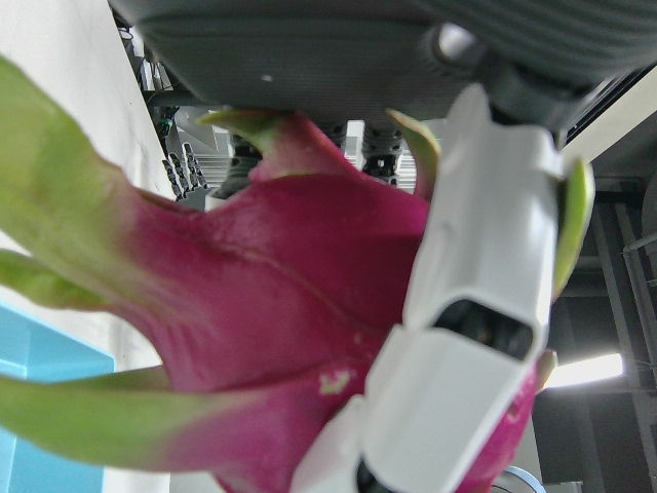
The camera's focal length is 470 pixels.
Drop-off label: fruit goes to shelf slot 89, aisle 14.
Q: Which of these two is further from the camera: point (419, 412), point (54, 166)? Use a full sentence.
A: Measured from the camera, the farther of point (419, 412) and point (54, 166) is point (54, 166).
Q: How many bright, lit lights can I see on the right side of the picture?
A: There is one lit light on the right side.
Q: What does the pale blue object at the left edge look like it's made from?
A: It looks like it's made of plastic.
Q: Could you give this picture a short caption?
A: Robot hand holding a dragon fruit
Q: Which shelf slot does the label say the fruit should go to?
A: The label says the fruit goes to shelf slot 89.
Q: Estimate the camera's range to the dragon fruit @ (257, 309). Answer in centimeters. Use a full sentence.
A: In this image, the depth of the dragon fruit @ (257, 309) is roughly 10.0 centimetres.
